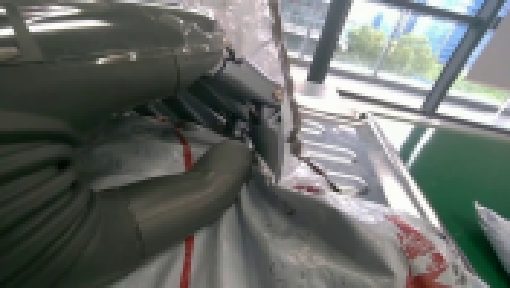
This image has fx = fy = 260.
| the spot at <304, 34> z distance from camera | 2.51 meters. |
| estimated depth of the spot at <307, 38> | 2.53 meters. |
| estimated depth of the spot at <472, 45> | 2.23 meters. |
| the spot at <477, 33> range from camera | 2.18 meters. |
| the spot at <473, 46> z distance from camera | 2.23 meters. |
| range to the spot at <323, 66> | 2.58 meters. |
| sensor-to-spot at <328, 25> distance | 2.39 meters. |
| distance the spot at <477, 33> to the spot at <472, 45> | 0.10 meters. |
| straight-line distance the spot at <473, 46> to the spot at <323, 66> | 1.27 meters. |
